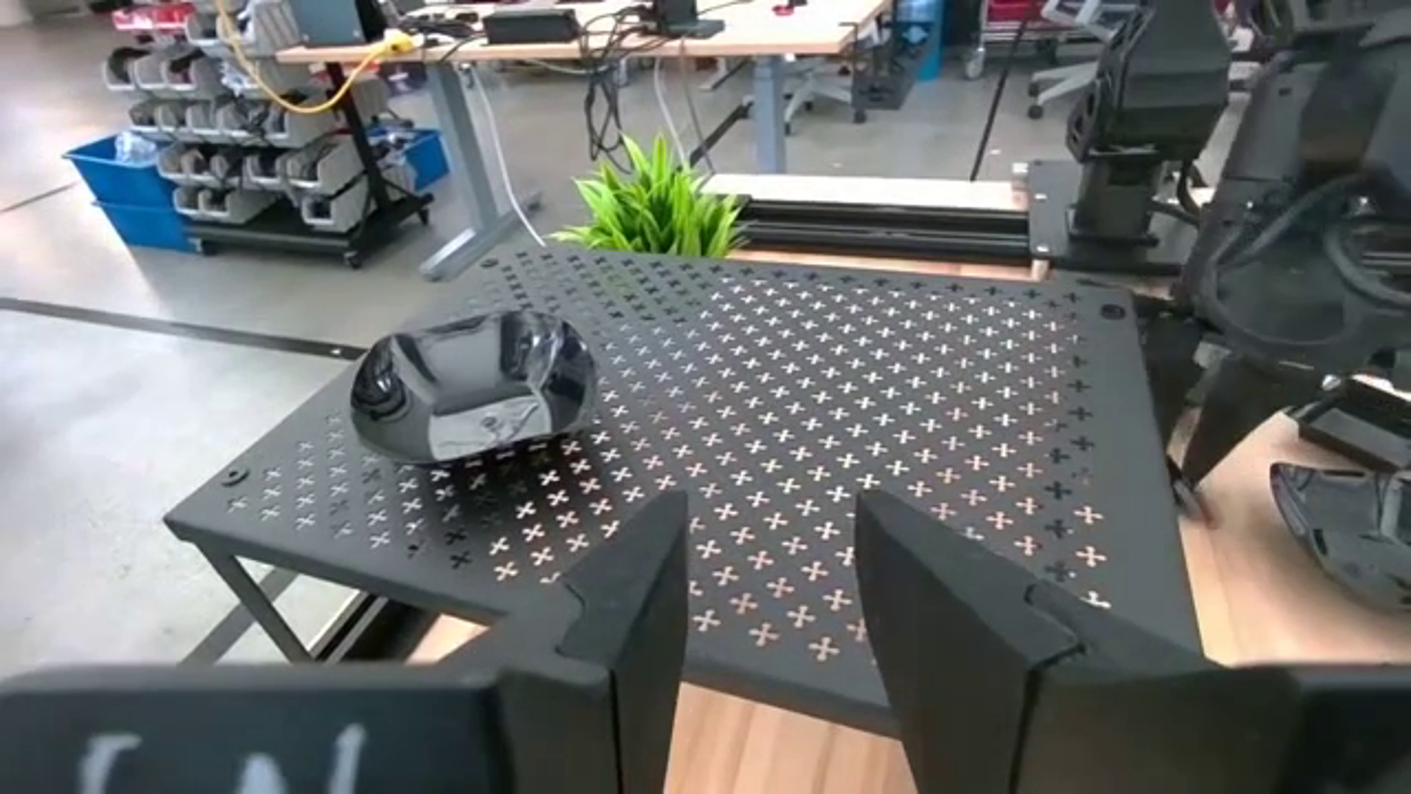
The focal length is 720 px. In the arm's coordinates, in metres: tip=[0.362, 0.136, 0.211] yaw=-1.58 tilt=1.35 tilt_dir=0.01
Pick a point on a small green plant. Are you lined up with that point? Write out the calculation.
Small green plant: at (653, 210)
Going straight down, the gripper lands: below the picture
Gap right in the picture ≈ -0.050 m
Gap up in the picture ≈ 0.345 m
Picture right, in the arm's axes = (cos(yaw), sin(yaw)) = (cos(-1.58), sin(-1.58)) = (-0.009, -1.000)
Picture up, in the arm's axes = (-sin(yaw), cos(yaw)) = (1.000, -0.009)
Move = gap right × picture right + gap up × picture up = -0.050 × (-0.009, -1.000) + 0.345 × (1.000, -0.009) = (0.345, 0.047) m
New position = tip + move = (0.362, 0.136) + (0.345, 0.047) = (0.707, 0.183) m
Distance to move = √(0.345² + 0.047²) = 0.348 m
Lined up (within 0.02 m)? 0.348 ≥ 0.02, so no
